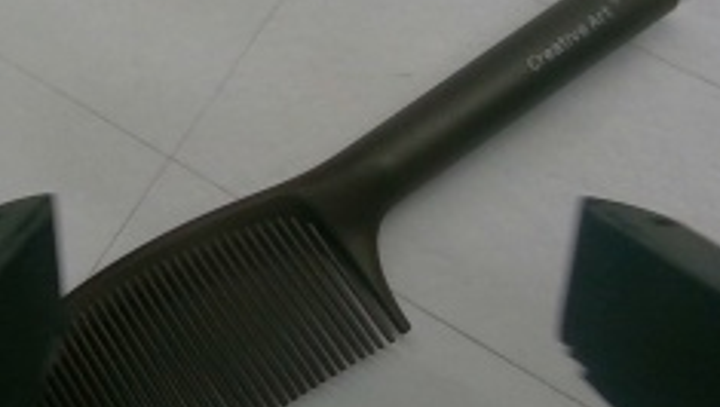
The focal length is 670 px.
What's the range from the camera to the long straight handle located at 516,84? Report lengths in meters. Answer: approximately 0.172 meters
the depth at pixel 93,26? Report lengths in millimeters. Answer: approximately 183 millimeters
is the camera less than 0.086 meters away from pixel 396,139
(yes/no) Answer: no
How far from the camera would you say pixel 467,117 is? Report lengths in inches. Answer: approximately 6.7 inches
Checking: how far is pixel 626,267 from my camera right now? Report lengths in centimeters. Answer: approximately 9.1 centimeters
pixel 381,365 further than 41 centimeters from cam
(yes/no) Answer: no
